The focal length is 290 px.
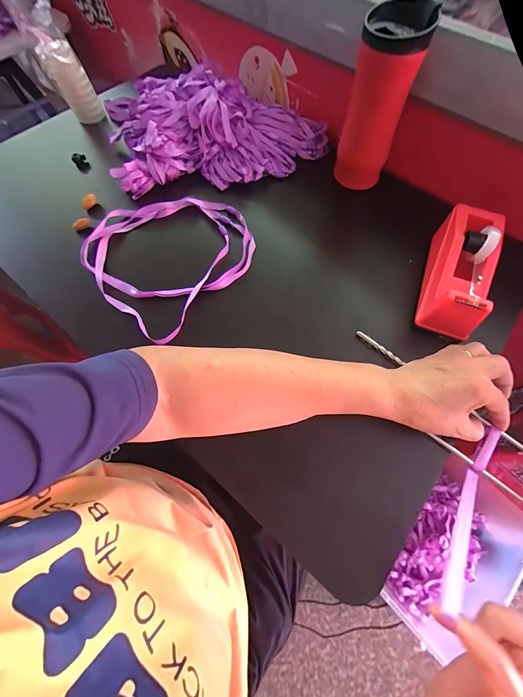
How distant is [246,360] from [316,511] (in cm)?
18.2

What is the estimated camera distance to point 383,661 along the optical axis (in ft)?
2.770

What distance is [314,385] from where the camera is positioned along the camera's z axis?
0.266 m

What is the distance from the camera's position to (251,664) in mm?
403

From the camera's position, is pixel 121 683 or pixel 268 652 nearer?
pixel 121 683

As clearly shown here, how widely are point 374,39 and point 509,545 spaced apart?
2.970 feet

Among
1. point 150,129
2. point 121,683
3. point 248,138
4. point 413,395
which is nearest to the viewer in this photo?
point 121,683

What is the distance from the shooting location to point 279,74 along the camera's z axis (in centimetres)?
47.6

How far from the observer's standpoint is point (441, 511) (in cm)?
62.8

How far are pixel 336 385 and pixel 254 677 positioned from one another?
16.03 inches

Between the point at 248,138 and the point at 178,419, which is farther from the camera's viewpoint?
the point at 248,138

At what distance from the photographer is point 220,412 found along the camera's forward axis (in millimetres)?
271

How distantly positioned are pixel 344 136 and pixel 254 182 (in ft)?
0.489

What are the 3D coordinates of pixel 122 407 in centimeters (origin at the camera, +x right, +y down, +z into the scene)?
(-10.7, 4.4, 24.2)

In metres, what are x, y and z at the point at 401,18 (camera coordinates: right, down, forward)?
(0.159, -0.372, 0.289)

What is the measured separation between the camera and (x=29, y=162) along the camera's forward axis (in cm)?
63.2

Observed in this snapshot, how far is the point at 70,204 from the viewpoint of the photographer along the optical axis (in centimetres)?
76.0

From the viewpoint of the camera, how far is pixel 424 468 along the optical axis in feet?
0.994

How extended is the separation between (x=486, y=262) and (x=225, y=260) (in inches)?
12.31

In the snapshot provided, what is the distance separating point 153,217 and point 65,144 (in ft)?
1.020

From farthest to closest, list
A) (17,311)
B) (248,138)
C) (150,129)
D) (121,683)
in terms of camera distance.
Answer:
(17,311)
(248,138)
(150,129)
(121,683)

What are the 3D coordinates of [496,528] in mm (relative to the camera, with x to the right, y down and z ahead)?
(523, 394, 651)

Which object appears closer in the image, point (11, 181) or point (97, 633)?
point (97, 633)
